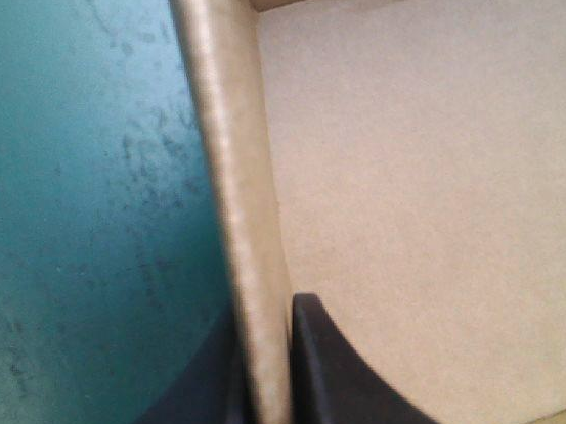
point (114,333) depth (from camera) (cm) = 22.9
depth at point (158,89) (cm) = 23.2
point (7,385) z-depth (cm) = 22.0
distance from camera to point (364,418) (cm) = 7.0
